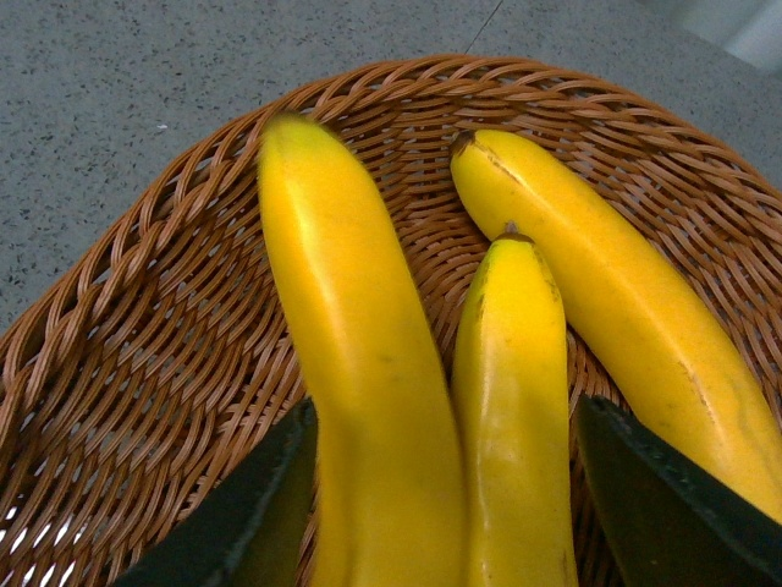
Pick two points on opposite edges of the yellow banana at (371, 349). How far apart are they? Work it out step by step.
True size ≈ 3.6 cm
Edges: (299, 360), (434, 341)
Size in pixels = sqrt((434 - 299)^2 + (360 - 341)^2) = 136 px
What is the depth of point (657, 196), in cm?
19.8
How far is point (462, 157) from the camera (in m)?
0.188
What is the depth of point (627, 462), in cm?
8.3
